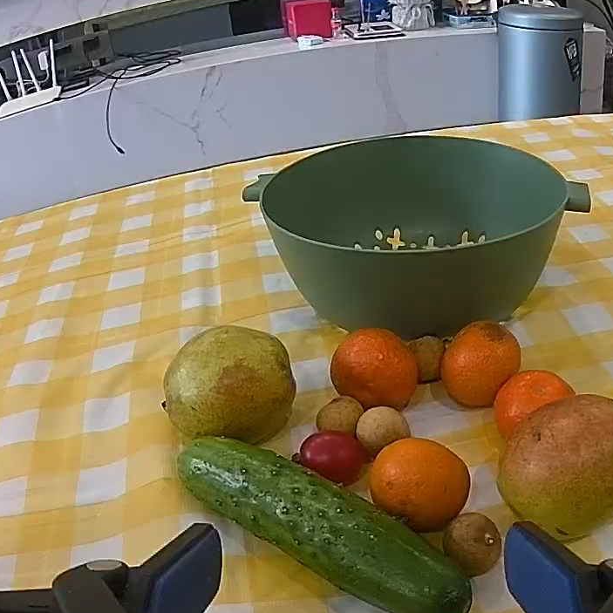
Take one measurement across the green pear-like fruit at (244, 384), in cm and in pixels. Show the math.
Actual size ≈ 6.9 cm
Endpoints: (163, 379), (296, 388)
Apparent size = √((296 − 163)² + (388 − 379)²) = 133 px
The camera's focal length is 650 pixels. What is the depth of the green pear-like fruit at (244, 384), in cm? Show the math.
Depth = focal length × actual size / apparent size = 650 × 6.9 / 133 = 33.7 cm
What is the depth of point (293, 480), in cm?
27.6
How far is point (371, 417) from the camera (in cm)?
32.1
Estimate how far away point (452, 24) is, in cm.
177.1
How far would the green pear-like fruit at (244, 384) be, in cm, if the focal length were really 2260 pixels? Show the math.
Depth = focal length × actual size / apparent size = 2260 × 6.9 / 133 = 117.2 cm
